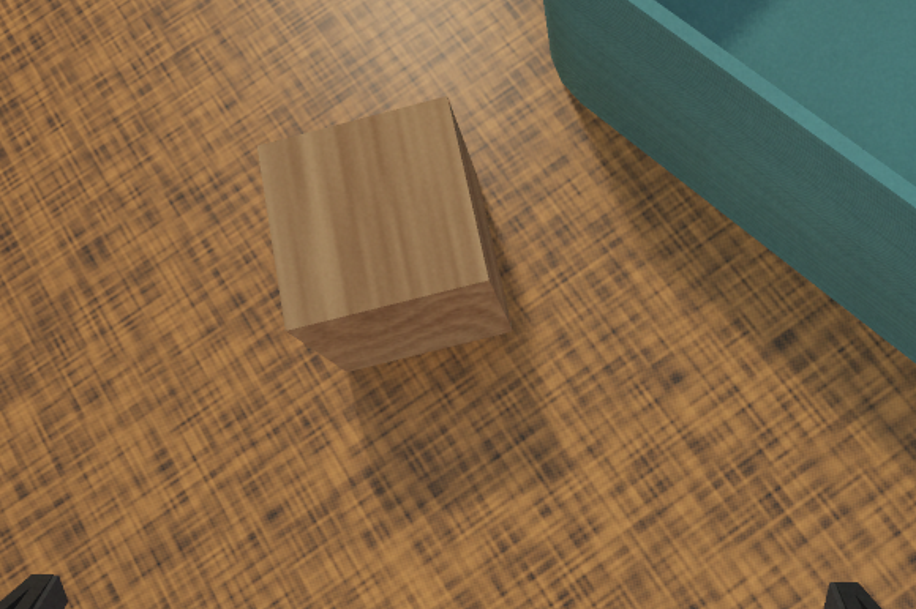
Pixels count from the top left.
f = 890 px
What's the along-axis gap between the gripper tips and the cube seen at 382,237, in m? Roughly 0.115 m.
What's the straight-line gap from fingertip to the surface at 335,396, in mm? Roughly 152 mm.
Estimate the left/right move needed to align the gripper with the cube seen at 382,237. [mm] Left 24 mm.
